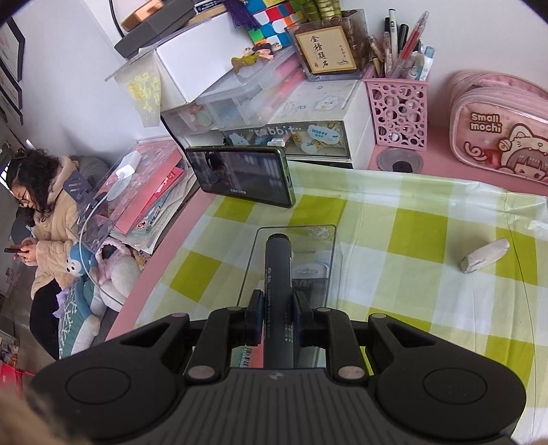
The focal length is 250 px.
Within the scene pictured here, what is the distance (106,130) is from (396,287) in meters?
0.90

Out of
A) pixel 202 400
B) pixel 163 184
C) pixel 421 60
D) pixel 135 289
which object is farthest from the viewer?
pixel 163 184

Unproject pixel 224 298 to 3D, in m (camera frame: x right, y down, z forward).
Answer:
(-0.052, 0.062, 0.252)

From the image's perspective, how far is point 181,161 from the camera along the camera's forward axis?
1.919ft

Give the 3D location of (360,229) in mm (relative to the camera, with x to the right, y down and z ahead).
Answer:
(84, -8, 241)

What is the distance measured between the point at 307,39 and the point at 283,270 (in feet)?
0.78

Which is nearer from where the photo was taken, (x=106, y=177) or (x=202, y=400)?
(x=202, y=400)

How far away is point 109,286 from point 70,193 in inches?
9.78

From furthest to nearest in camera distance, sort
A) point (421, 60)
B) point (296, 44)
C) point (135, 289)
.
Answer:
point (135, 289) → point (296, 44) → point (421, 60)

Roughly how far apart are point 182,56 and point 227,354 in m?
0.24

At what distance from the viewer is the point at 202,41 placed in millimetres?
193

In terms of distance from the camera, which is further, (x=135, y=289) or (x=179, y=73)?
(x=135, y=289)

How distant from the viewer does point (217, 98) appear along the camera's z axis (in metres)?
0.21

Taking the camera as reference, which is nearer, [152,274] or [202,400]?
[202,400]

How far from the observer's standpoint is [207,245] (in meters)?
0.30

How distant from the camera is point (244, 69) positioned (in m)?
0.22

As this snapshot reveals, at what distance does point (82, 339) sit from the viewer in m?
0.53

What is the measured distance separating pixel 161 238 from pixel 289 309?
45.1 cm

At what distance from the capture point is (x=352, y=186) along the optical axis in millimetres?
251

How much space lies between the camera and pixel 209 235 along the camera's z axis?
31.3 cm

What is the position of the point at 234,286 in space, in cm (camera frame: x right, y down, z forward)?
(-4.2, 5.0, 25.6)

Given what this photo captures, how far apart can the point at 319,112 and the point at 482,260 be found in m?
0.19

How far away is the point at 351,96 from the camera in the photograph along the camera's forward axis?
0.21 metres
